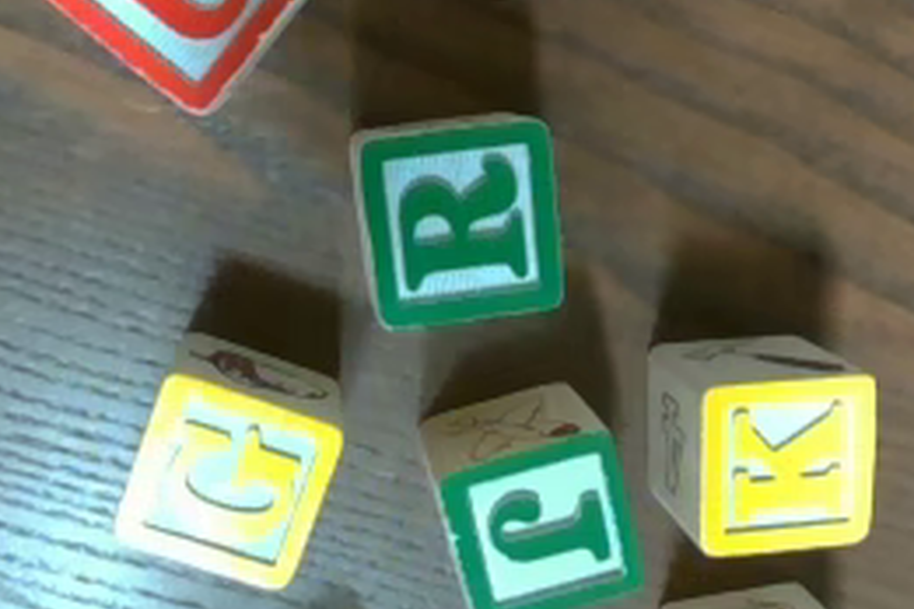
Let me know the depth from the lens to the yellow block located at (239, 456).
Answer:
roughly 18.1 cm
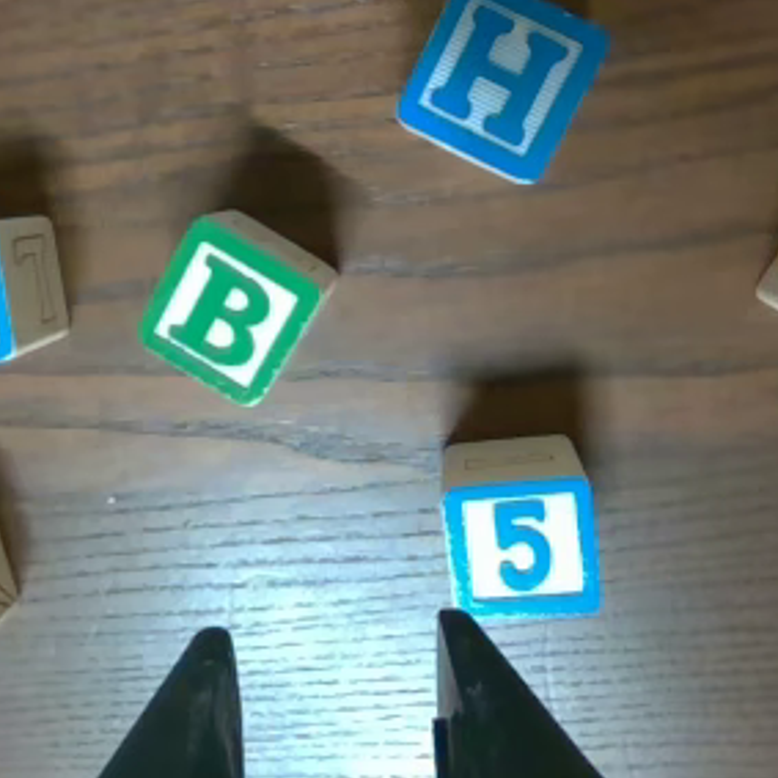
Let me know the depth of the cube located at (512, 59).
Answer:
roughly 16.4 cm
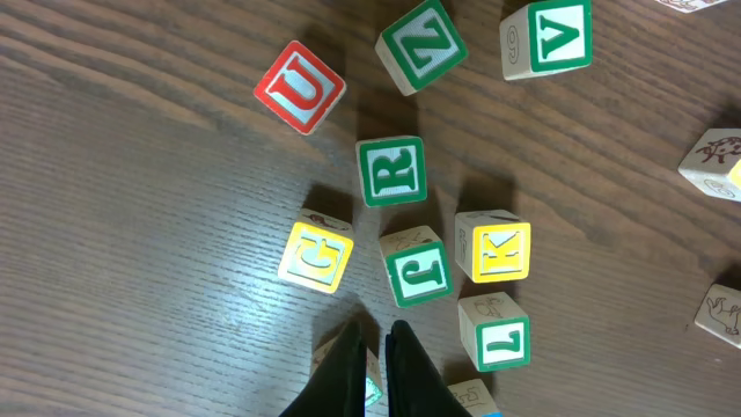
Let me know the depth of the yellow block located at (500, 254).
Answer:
roughly 18.9 cm
